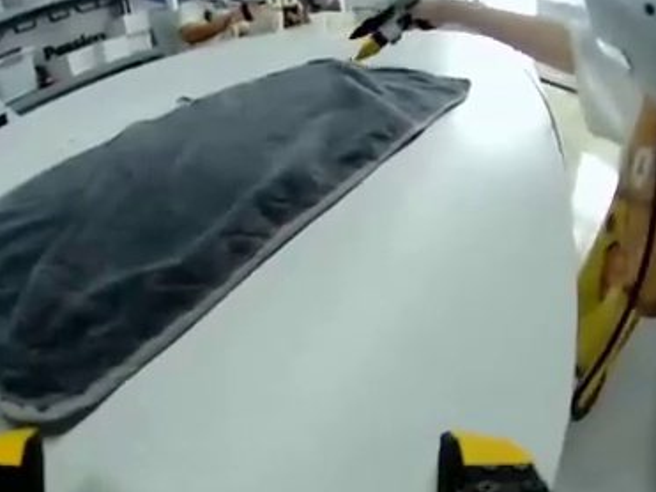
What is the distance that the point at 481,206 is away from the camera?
0.888 ft

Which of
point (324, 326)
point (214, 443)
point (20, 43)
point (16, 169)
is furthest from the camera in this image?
point (20, 43)

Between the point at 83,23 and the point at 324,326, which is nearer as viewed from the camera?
the point at 324,326

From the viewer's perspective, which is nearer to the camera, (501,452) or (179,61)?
(501,452)

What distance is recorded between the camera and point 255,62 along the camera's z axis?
791 millimetres

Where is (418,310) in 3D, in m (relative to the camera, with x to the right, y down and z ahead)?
(0.047, 0.032, 0.188)

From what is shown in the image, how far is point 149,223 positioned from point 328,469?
19.0cm

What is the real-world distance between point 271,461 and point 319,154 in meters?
0.248

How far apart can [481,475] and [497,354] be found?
0.097 metres

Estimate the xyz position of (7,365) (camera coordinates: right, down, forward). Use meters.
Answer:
(-0.165, 0.062, 0.135)

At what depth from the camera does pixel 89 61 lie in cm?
181.6

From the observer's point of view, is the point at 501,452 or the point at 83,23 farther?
the point at 83,23

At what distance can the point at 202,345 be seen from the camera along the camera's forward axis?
168 millimetres

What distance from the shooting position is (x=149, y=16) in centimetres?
210.8

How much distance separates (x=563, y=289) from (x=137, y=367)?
0.244 metres

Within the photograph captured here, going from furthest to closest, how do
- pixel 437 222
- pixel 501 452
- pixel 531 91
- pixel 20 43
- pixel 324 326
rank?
pixel 20 43 → pixel 531 91 → pixel 437 222 → pixel 324 326 → pixel 501 452

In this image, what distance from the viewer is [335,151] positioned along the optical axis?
321 millimetres

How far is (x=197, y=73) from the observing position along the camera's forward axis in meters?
0.747

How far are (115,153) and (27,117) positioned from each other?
0.731 metres

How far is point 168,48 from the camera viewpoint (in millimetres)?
2093

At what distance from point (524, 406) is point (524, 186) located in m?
0.221

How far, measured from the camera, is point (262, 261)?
0.220 meters

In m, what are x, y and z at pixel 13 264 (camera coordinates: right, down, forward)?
(-0.215, 0.010, 0.190)
